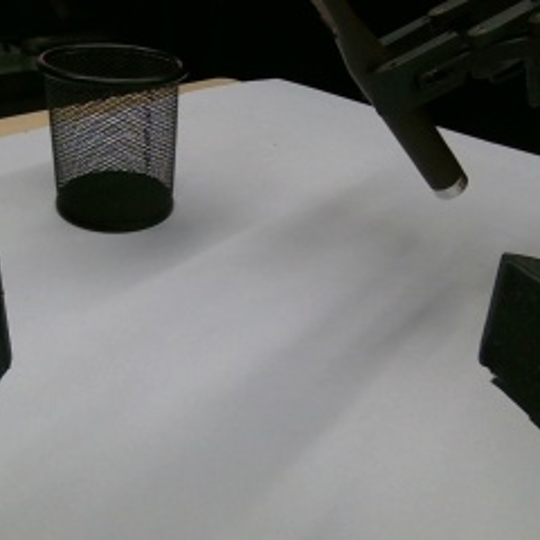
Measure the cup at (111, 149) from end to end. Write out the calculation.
Actual span ~ 12.7 cm
Edges: (111, 43), (111, 230)
Apparent span = 230 - 43 = 187 px
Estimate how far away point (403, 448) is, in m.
0.206
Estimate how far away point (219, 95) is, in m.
0.601
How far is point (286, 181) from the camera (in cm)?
41.3
